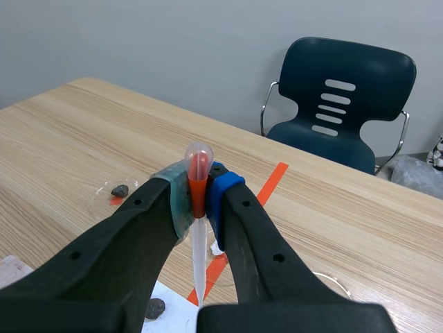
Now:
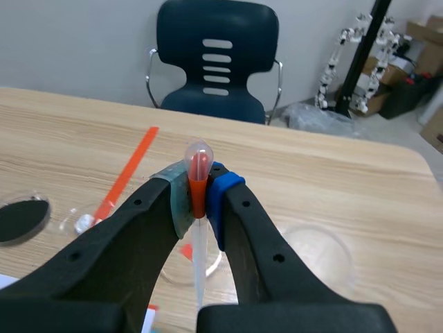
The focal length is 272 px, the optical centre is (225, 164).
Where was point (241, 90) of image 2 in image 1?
[352, 134]
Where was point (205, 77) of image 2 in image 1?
[317, 115]
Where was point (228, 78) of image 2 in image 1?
[341, 119]
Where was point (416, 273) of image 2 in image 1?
out of view
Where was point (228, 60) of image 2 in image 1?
[347, 102]
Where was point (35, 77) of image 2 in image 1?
[166, 90]
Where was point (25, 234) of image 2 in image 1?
hidden
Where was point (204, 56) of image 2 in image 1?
[323, 95]
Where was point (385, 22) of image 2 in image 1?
out of view
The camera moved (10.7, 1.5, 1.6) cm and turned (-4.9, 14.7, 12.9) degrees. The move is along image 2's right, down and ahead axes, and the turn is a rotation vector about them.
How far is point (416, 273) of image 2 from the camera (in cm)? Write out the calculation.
In image 1: out of view, so can't triangulate
Depth ≈ 35.5 cm
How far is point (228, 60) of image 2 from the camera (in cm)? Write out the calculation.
In image 1: (347, 102)
Lens distortion: small
Corrected for the turn = (347, 102) rotated by (4.9, -14.7, -12.9) degrees = (255, 65)
Parallax in x = 255 − 228 = 27 px
Pixels from centre = 255 − 225 = 30 px
Depth = (focal length × move right − pixels from centre × move ahead) ÷ parallax = (272 × 10.7 − 30 × 1.6) ÷ 27 = (2910.4 − 48) ÷ 27 = 2862.4 ÷ 27 = 106.0 cm
